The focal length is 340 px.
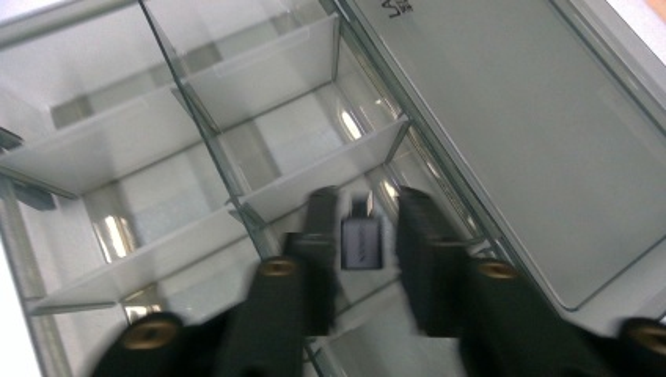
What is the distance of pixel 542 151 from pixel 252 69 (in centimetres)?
13.1

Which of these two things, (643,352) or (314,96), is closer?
(643,352)

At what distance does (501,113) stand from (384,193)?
6.8cm

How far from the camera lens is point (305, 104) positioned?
0.522ft

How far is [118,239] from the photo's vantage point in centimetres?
14.0

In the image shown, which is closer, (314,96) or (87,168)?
(87,168)

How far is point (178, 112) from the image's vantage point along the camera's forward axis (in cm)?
12.7

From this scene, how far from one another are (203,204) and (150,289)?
39mm

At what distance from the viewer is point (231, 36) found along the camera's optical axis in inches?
6.61

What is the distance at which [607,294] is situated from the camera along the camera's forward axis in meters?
0.14

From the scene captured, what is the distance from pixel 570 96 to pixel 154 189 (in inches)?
7.74

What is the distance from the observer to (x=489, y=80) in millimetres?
163

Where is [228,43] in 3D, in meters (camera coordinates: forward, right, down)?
(0.167, -0.051, -0.072)

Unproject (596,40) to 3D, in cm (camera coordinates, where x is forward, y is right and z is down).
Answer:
(17.1, 13.3, -7.5)

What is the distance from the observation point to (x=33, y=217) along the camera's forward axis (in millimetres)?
142

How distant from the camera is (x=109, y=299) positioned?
0.12 metres

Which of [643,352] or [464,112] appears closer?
[643,352]

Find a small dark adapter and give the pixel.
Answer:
(360, 241)
